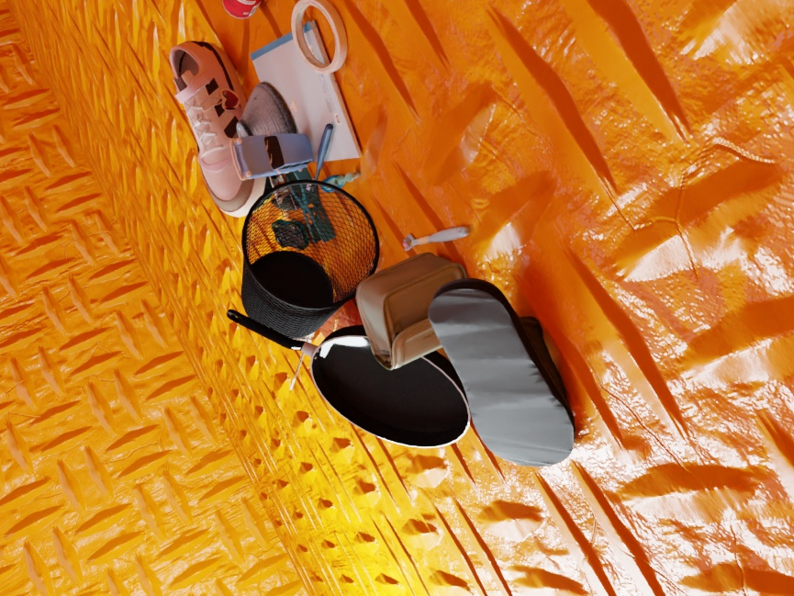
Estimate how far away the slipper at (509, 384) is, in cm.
89.7
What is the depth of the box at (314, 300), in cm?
138.4
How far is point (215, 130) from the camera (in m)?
1.27
